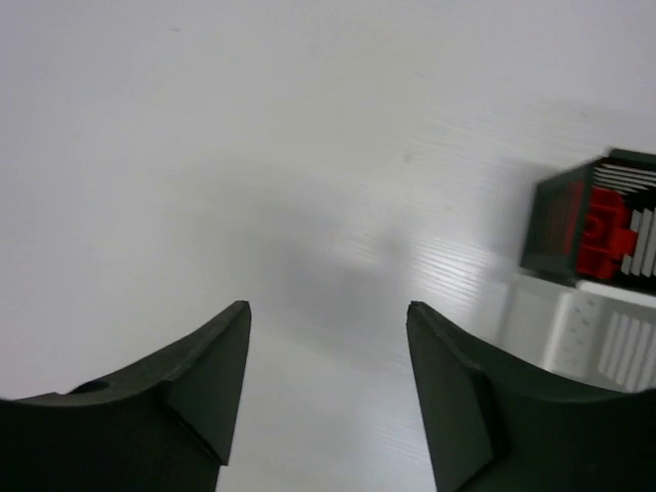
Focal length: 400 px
- Tell me if the red lego at column 600, row 229 is beyond 0.5 m from the camera. Yes or no?
- no
- Tell me if the black slatted container at column 554, row 231 is beyond 0.2 m from the camera. Yes or no?
- yes
- Tell me if the surface at column 103, row 268 is beyond 0.3 m from the camera. Yes or no?
- yes
